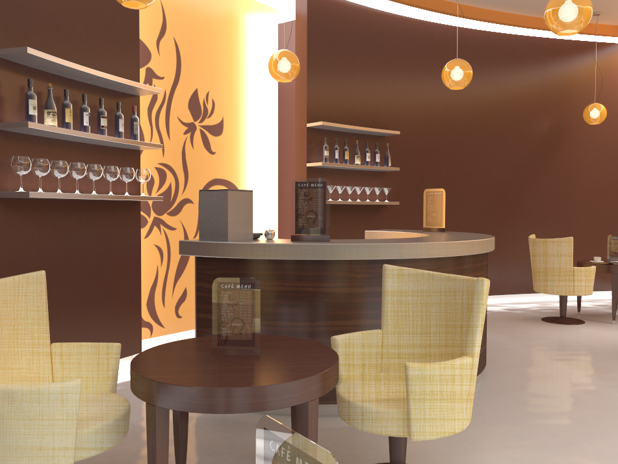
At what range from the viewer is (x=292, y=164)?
7655mm

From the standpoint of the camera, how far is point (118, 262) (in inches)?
182

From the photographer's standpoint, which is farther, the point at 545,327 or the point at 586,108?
the point at 586,108

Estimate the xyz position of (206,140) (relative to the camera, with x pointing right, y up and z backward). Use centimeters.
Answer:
(-112, 101, -637)

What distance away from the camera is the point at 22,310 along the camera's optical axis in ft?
8.65

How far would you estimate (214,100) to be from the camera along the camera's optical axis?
643cm

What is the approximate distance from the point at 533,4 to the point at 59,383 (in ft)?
24.6

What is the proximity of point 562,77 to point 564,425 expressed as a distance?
6.30 m

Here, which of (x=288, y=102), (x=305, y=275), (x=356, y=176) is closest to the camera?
(x=305, y=275)

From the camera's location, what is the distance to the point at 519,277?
8.27 metres

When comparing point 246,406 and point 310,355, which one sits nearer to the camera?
point 246,406

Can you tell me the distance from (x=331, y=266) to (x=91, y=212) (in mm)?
1984

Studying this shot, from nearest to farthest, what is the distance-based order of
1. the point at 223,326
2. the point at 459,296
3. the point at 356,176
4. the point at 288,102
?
the point at 223,326
the point at 459,296
the point at 356,176
the point at 288,102

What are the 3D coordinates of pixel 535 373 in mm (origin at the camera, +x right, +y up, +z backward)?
(1822, -1136, -4606)

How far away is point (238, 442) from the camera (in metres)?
3.25

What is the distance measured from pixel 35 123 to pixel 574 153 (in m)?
7.43

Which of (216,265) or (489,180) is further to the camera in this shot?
(489,180)

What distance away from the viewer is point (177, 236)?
609 cm

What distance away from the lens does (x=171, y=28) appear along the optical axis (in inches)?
235

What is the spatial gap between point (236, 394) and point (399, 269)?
1.30 m

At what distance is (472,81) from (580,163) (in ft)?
6.96

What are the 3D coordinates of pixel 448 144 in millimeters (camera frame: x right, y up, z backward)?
(1885, 1185, -7782)

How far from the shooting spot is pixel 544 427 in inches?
136
